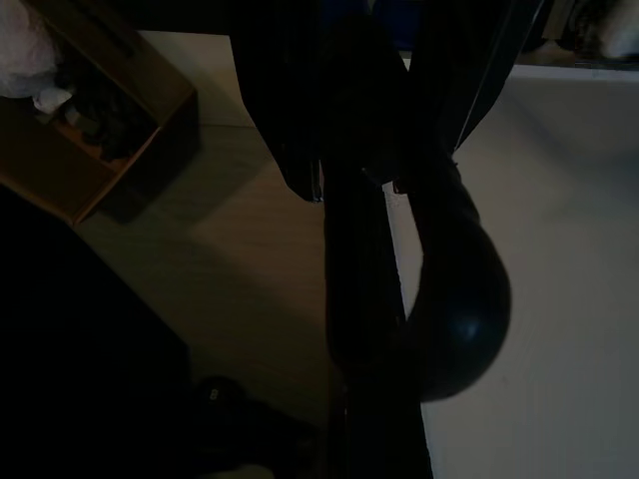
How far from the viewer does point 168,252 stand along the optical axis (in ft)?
2.868

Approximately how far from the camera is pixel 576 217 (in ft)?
1.034

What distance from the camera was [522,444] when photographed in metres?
0.173

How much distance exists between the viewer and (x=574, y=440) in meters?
0.176

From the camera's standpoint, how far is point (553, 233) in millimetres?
298

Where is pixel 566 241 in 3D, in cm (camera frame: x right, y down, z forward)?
(18.4, -0.2, 29.0)

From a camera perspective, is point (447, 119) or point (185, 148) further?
point (185, 148)

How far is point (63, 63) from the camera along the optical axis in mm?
574

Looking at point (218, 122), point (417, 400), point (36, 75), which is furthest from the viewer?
point (218, 122)

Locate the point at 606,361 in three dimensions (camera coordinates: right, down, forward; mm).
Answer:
(156, 64, 211)

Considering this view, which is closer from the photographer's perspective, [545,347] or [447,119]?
[447,119]

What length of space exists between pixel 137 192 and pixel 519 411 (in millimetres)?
795

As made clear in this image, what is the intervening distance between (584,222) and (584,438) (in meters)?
0.194

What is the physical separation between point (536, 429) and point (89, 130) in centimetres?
74.0

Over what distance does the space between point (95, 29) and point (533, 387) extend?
65.8 cm

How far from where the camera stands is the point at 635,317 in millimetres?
236

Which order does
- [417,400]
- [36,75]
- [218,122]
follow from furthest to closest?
[218,122], [36,75], [417,400]

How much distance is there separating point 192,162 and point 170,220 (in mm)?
143

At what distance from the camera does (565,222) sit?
310 millimetres

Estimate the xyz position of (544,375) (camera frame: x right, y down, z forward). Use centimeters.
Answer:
(11.7, 6.8, 20.2)

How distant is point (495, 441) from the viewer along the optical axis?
0.174m

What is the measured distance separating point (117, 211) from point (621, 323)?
85.4cm

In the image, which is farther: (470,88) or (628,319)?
(628,319)
